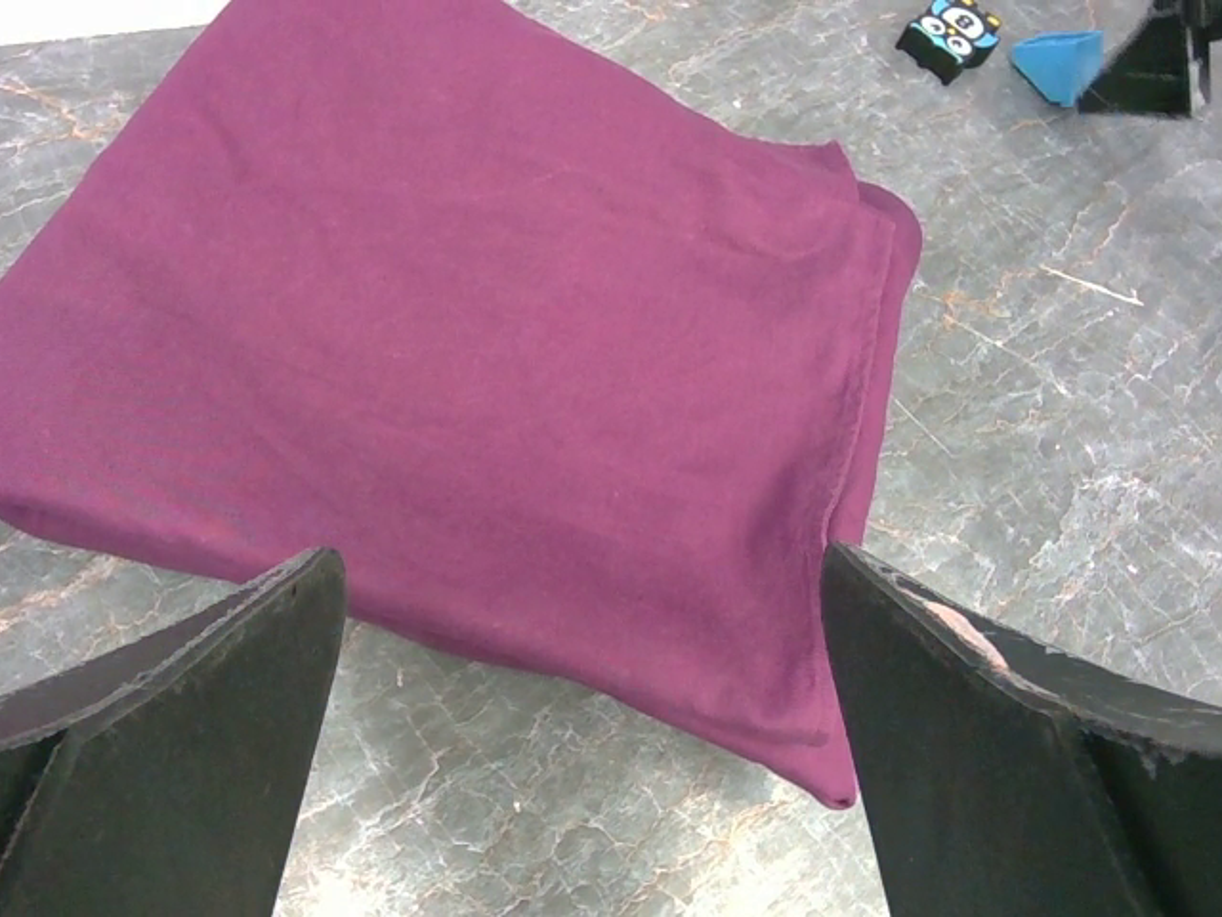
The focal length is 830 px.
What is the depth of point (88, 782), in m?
0.073
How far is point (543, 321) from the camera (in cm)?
36.2
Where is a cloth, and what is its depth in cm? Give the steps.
Position in the image: (432, 316)
Edge pixels: (58, 210), (873, 469)
Apparent span = √((873 − 58)² + (469 − 210)²) = 855 px
Physical span ≈ 35.3 cm
Distance from the camera = focal length × physical span / apparent span = 830 × 35.3 / 855 = 34.3 cm
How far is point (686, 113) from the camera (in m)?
0.415
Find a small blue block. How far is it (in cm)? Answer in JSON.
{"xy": [1056, 58], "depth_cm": 57.3}
